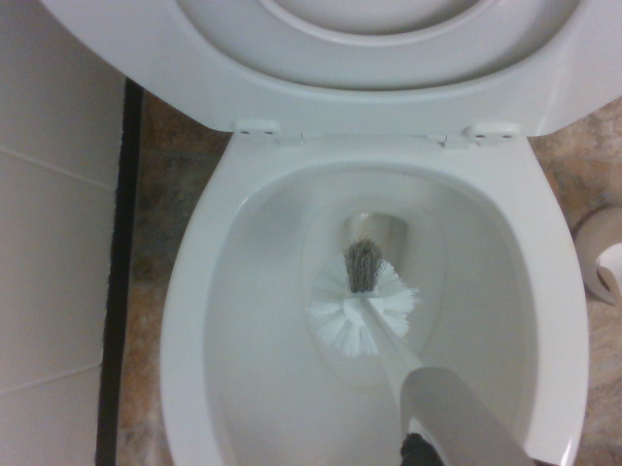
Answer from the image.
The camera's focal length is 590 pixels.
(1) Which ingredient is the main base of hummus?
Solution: Chickpeas
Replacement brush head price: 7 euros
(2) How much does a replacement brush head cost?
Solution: A replacement brush head costs 7 euros.
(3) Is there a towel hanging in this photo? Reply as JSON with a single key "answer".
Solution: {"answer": "no"}
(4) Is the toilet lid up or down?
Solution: The toilet lid is up.
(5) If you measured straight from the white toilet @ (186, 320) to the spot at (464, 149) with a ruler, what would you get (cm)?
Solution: 28.2cm.
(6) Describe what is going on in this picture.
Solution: A brush with white bristles and a grey tuft is being held inside a white toilet bowl, seen from above. The floor around it is mottled brown, with a pale wall on the left. A round white object is partly visible at the right edge.
